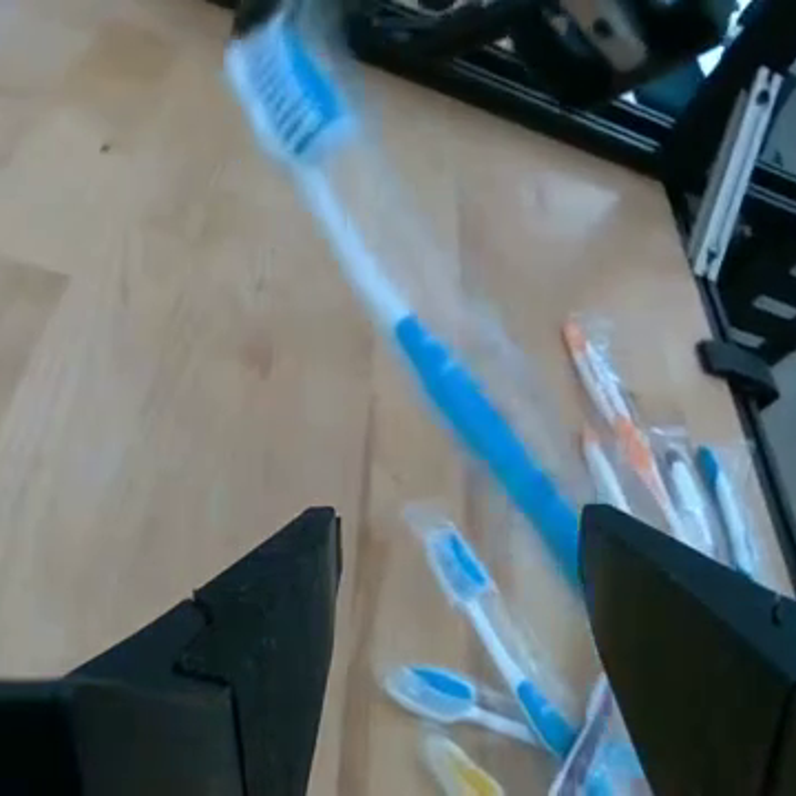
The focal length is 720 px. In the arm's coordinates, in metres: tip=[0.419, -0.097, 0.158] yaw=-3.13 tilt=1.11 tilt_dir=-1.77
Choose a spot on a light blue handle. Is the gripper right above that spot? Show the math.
Light blue handle: pixel (556, 732)
Spot straight below the gripper: (228, 779)
Offset right in the image ≈ 0.119 m
Offset up in the image ≈ 0.025 m
Image right, in the arm's axes = (cos(yaw), sin(yaw)) = (cos(-3.13), sin(-3.13)) = (-1.000, -0.012)
Image up, in the arm's axes = (-sin(yaw), cos(yaw)) = (0.012, -1.000)
Move = offset right · image right + offset up · image up = 0.119 · (-1.000, -0.012) + 0.025 · (0.012, -1.000) = (-0.119, -0.026) m
Goal = tip + move = (0.419, -0.097) + (-0.119, -0.026) = (0.300, -0.123) m
Length of the move = √((-0.119)² + (-0.026)²) = 0.122 m
Lined up (within 0.02 m)? 0.122 ≥ 0.02, so no
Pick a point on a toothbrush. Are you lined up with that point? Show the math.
Toothbrush: pixel (458, 571)
Spot straight below the gripper: (228, 779)
Offset right in the image ≈ 0.080 m
Offset up in the image ≈ 0.082 m
Image right, in the arm's axes = (cos(yaw), sin(yaw)) = (cos(-3.13), sin(-3.13)) = (-1.000, -0.012)
Image up, in the arm's axes = (-sin(yaw), cos(yaw)) = (0.012, -1.000)
Move = offset right · image right + offset up · image up = 0.080 · (-1.000, -0.012) + 0.082 · (0.012, -1.000) = (-0.079, -0.083) m
Goal = tip + move = (0.419, -0.097) + (-0.079, -0.083) = (0.340, -0.180) m
Length of the move = √((-0.079)² + (-0.083)²) = 0.115 m
Lined up (within 0.02 m)? 0.115 ≥ 0.02, so no
